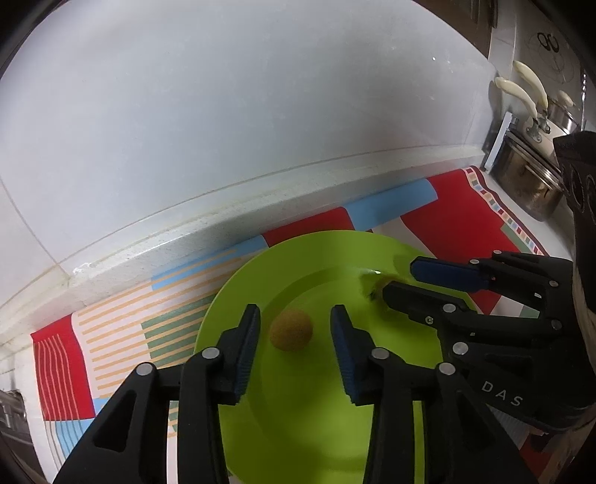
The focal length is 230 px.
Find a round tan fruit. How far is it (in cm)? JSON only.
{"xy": [291, 330], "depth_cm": 13.5}
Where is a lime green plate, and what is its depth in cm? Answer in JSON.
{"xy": [298, 428], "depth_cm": 11.1}
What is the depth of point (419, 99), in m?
0.19
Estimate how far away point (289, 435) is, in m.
0.11
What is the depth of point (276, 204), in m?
0.19
